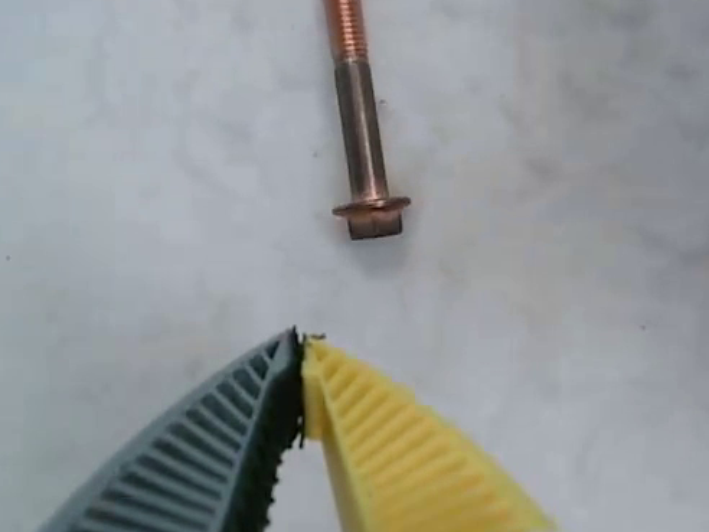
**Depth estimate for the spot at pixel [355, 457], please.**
about 0.099m

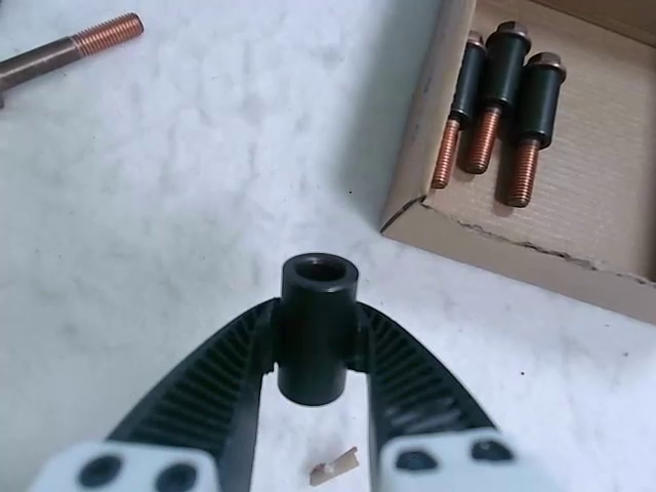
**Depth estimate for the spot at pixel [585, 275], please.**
about 0.174m

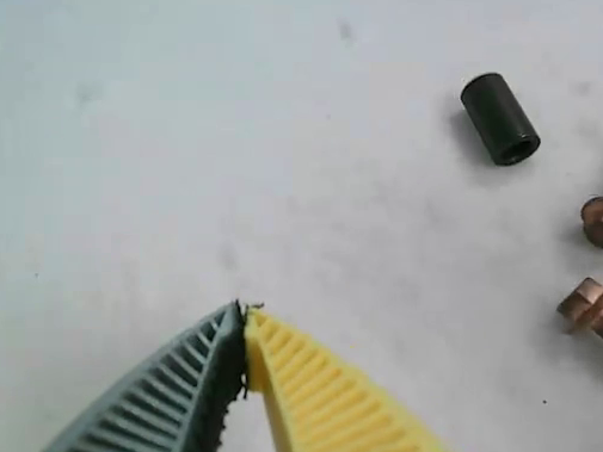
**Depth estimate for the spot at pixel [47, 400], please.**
about 0.206m

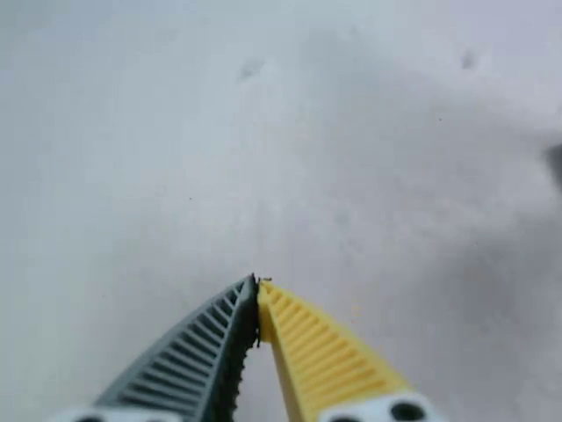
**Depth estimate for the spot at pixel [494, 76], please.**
about 0.235m

